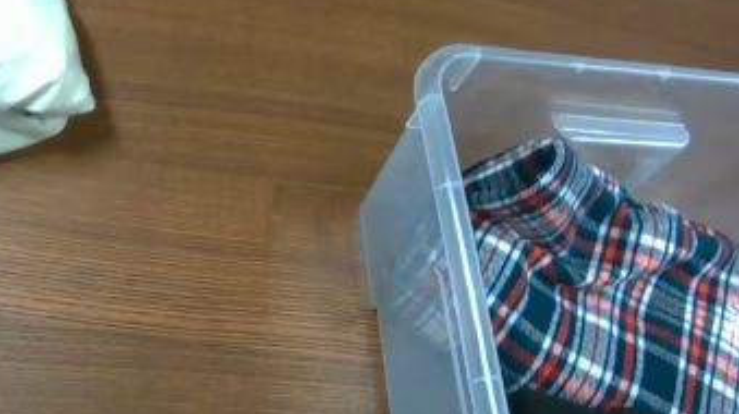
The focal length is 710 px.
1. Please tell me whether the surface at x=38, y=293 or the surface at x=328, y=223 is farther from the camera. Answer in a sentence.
The farther one is the surface at x=328, y=223.
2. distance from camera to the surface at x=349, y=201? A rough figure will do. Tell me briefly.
About 0.44 metres from the camera.
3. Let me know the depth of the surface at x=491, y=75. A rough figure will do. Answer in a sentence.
It's roughly 0.36 metres from the lens.
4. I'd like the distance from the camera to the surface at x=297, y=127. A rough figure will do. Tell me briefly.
About 0.45 metres.
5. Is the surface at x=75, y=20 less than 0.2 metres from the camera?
No.
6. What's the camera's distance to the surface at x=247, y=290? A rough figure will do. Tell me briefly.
0.39 metres from the camera.
